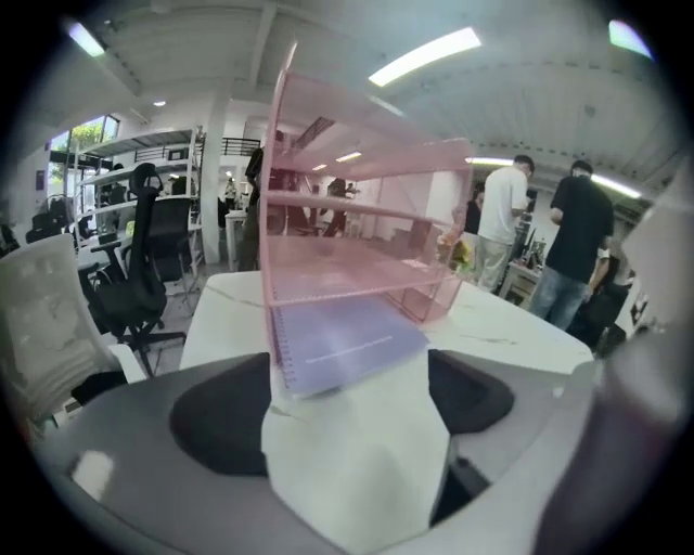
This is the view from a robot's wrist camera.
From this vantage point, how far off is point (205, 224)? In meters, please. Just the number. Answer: 1.930
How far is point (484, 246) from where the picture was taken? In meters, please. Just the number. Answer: 1.283
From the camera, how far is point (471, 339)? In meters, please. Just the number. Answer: 0.232
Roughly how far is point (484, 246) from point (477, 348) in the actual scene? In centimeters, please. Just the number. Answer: 156.1
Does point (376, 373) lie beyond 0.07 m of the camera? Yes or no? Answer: Yes.
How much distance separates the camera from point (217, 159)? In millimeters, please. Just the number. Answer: 1654
